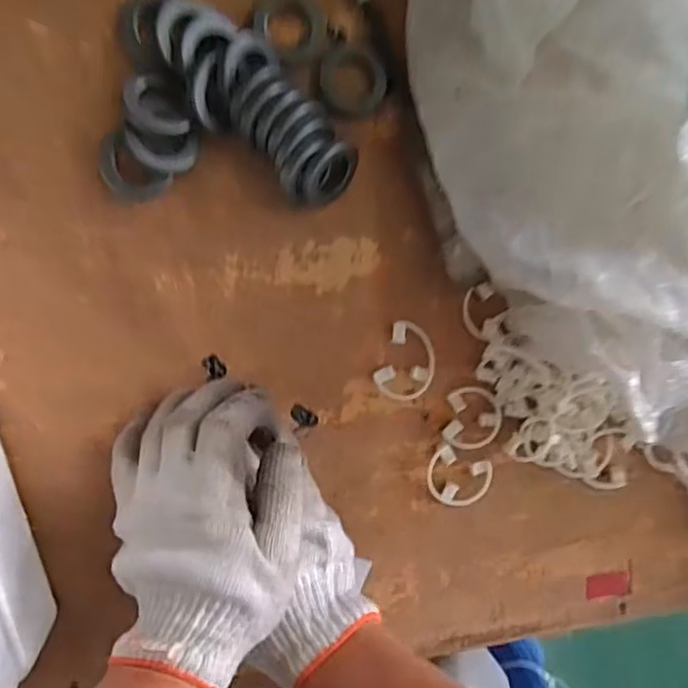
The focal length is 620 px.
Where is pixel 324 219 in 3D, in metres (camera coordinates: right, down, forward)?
(-0.013, -0.081, 0.408)

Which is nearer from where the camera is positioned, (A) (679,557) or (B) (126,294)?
(B) (126,294)

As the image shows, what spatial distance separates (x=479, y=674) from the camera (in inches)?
21.82

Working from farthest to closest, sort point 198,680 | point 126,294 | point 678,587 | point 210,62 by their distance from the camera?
point 678,587 > point 126,294 > point 210,62 > point 198,680

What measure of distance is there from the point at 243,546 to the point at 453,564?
0.20 meters

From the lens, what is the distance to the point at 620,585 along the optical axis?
477 mm

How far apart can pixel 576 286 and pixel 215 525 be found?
0.22 metres

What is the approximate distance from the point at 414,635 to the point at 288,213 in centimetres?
31.3

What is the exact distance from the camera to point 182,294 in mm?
401

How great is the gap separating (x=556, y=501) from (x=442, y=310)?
0.17m

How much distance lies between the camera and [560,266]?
1.082 ft

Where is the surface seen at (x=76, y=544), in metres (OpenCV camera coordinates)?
(-0.176, 0.132, 0.410)

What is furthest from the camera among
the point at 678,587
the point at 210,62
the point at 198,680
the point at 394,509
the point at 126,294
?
the point at 678,587

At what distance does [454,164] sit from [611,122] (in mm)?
86

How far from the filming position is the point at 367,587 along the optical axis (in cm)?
44.3

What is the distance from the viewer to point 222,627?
31.7cm

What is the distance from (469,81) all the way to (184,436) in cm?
25.6

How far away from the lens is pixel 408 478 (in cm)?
44.0

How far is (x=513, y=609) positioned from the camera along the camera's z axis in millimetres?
466

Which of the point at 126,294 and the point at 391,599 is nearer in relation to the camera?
the point at 126,294

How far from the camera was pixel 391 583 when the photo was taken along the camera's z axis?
0.45 meters

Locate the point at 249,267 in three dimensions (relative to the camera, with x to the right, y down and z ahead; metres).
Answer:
(-0.061, -0.050, 0.404)

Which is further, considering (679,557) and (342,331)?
(679,557)
